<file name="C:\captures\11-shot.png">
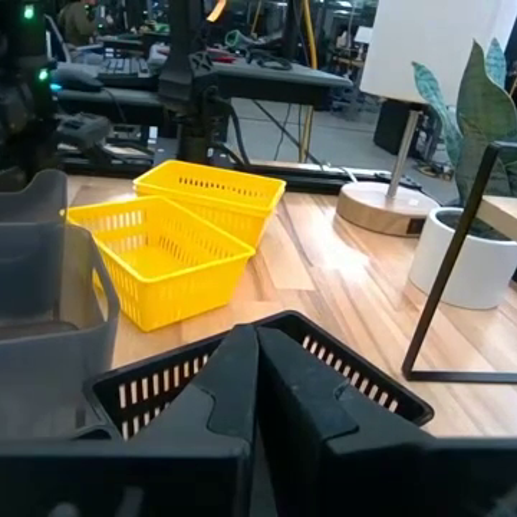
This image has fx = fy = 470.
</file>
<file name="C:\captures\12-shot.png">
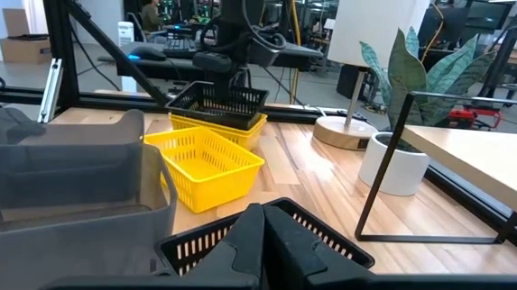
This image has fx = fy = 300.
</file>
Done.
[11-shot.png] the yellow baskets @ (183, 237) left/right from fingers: 4.3 cm to the left
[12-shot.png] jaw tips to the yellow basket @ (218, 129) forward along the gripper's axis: 39.2 cm
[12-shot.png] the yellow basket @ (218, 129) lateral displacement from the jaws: 4.2 cm to the left
